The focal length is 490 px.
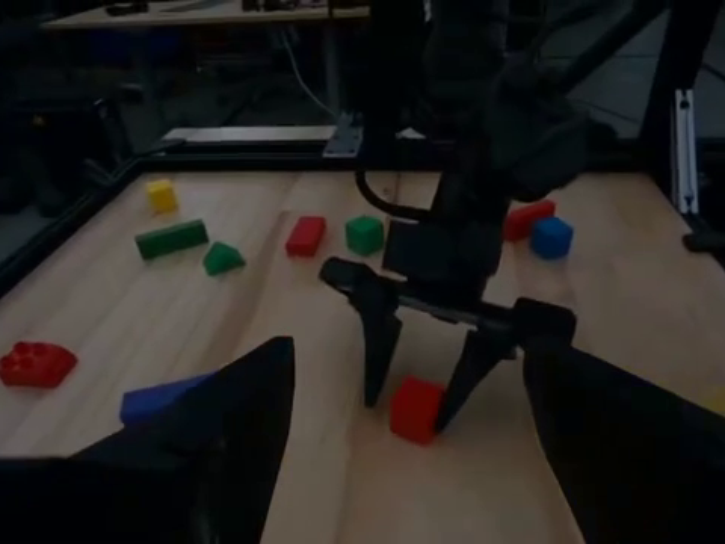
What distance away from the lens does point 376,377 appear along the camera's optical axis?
35.3cm

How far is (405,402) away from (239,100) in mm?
3546

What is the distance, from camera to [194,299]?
0.484 metres

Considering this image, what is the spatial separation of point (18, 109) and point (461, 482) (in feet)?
8.933

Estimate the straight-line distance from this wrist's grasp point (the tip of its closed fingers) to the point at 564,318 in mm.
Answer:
221

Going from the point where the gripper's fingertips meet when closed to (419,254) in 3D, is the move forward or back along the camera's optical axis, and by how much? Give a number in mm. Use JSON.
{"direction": "forward", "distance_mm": 189}

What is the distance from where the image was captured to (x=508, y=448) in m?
0.329

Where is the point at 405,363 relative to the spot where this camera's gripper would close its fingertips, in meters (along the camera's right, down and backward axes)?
(0.024, 0.054, -0.289)

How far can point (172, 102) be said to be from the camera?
11.547ft

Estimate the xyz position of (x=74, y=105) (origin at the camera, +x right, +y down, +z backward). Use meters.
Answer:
(-1.319, -0.766, -2.247)

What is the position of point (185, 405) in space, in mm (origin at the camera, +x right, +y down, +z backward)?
(-27, 20, -73)

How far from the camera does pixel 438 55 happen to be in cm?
36.1

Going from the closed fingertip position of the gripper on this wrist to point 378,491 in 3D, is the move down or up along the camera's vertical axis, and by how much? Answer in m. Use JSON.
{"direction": "down", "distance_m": 0.120}

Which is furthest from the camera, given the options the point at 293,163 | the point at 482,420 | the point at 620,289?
the point at 293,163

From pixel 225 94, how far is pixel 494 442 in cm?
372.4

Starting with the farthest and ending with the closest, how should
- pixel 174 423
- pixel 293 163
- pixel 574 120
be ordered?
pixel 293 163, pixel 574 120, pixel 174 423

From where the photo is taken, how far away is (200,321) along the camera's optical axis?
45.7 centimetres

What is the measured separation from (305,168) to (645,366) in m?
0.507

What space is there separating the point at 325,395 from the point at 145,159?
54.8cm

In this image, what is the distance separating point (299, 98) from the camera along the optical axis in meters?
3.524

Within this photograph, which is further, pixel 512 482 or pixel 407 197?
pixel 407 197

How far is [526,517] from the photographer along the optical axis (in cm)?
29.0

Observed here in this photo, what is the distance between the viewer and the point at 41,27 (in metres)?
2.940

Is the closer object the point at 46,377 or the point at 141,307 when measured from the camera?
the point at 46,377

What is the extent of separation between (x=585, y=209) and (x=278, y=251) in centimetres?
36.7

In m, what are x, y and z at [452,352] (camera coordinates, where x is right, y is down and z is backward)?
(0.075, 0.067, -0.404)

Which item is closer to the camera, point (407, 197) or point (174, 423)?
point (174, 423)
